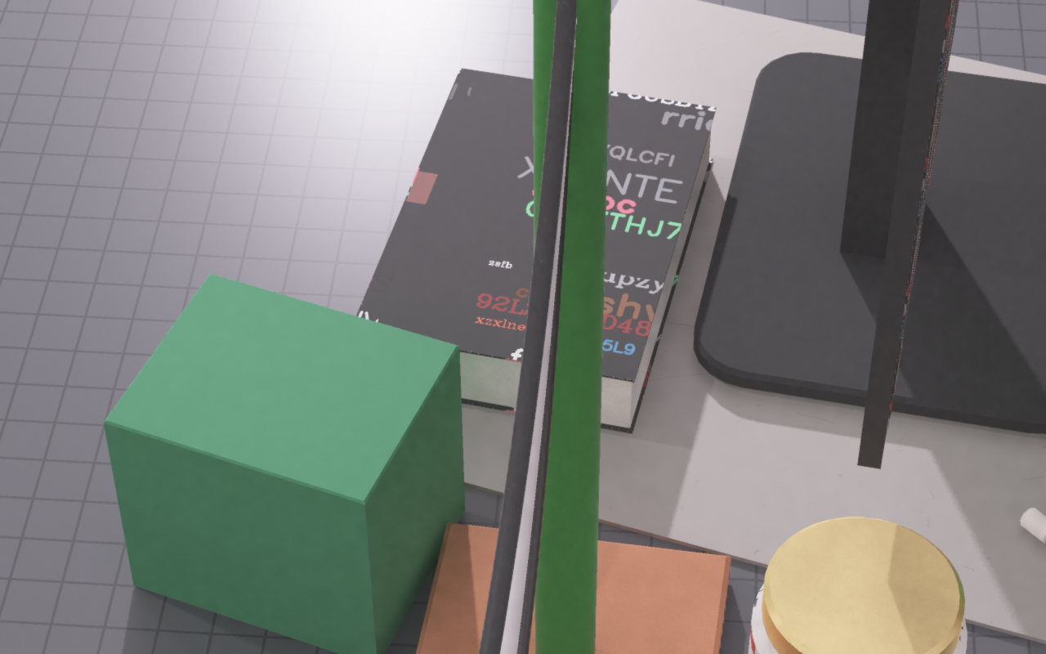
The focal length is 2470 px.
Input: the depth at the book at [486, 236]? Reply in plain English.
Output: About 106.1 centimeters from the camera.
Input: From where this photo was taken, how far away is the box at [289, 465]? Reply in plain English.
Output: Approximately 88.7 centimeters.
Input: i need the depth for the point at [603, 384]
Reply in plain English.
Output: The depth is 100.9 centimeters.
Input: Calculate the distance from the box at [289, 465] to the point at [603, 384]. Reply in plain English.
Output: About 17.1 centimeters apart.
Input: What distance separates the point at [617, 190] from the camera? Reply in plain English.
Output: Around 108.1 centimeters.
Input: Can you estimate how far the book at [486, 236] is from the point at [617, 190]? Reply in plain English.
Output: About 6.4 centimeters apart.
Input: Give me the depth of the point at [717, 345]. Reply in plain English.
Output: 104.5 centimeters, roughly.
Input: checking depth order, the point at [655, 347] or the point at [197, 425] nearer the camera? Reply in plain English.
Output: Pretty sure it's the point at [197, 425].
